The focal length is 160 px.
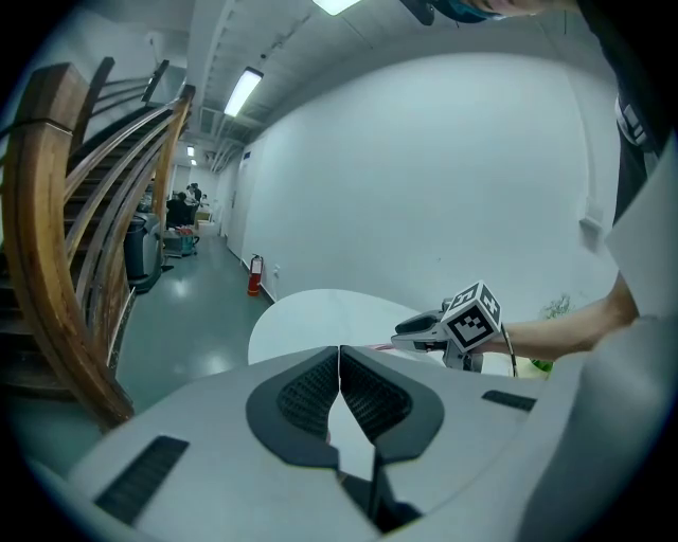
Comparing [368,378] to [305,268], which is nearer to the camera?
[368,378]

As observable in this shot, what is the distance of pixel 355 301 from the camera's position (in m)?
0.558

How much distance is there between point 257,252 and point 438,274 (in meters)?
1.938

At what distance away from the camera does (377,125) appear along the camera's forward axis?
751 millimetres

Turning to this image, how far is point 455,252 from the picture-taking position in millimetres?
544

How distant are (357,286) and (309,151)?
119.1 centimetres

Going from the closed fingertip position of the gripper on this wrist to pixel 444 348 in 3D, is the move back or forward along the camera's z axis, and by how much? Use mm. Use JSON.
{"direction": "forward", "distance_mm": 123}

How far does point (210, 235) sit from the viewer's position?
3.709 m

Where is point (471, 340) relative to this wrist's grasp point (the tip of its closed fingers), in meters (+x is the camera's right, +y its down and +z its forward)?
(0.189, 0.054, 0.072)

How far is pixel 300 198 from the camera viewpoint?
126.9 cm

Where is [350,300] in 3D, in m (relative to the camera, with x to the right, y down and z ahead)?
(0.046, 0.118, 0.557)

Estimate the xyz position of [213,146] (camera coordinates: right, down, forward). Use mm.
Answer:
(-3322, -3241, 3076)

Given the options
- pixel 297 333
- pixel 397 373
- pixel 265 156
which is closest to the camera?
pixel 397 373

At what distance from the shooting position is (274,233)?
1.586m

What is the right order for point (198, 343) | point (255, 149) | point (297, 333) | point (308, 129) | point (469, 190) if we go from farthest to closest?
1. point (255, 149)
2. point (308, 129)
3. point (198, 343)
4. point (469, 190)
5. point (297, 333)

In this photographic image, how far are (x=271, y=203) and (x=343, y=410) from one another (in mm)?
1882

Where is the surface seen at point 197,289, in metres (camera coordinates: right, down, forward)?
(-1.608, 0.264, 1.509)

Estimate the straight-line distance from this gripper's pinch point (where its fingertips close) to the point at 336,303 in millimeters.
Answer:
403

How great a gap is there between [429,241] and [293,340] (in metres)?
0.618

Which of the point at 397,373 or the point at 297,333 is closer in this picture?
the point at 397,373

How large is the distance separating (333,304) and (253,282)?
4.989ft

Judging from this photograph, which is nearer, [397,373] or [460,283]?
[397,373]

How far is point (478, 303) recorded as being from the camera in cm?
17.4

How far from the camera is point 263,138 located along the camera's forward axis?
6.824 ft

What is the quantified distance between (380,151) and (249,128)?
341.6cm

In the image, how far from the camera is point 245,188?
240.9 cm

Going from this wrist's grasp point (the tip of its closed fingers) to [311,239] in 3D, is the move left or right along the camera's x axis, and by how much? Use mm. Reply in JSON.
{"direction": "left", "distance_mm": 191}
